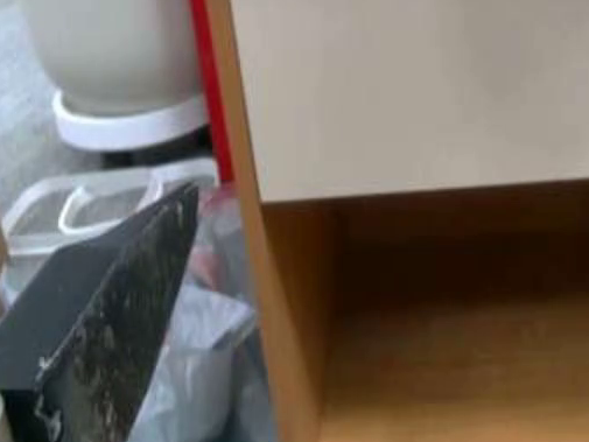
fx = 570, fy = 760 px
Question: Tell me how far into the scene the point at <302, 1> sits, measured from the camera. I need it in centimetres. Round it. Number only.
Answer: 29

Question: Tell me how far into the scene the point at <500, 409> sits, measured from the camera. I need it in centimetres. Round it. Number only.
Answer: 48

Question: Tell me how far into the scene the point at <541, 196> sits, measured from the camera. I need it in centimetres. Round it. Number only.
Answer: 64

Question: Tell me how far into the scene the point at <60, 181> sits, measured from the camera. I need it in centimetres. Round it. Number only.
Answer: 108

Question: Tell me how far into the scene the point at <216, 274> sits, measured from the camera. I need it in centimetres. Round it. Number only.
Answer: 62

Question: Tell me how far into the scene the point at <500, 338> sits, measured from the camera. I need it in centimetres. Round it. Number only.
Answer: 54

Question: Give an estimate of the distance between the point at <302, 1> and the point at <216, 274>. I need it in centimetres. Round it. Number only.
Answer: 36

Question: What is the distance between the camera and the point at <240, 400> in centimetres? Round it. Number only.
Answer: 55

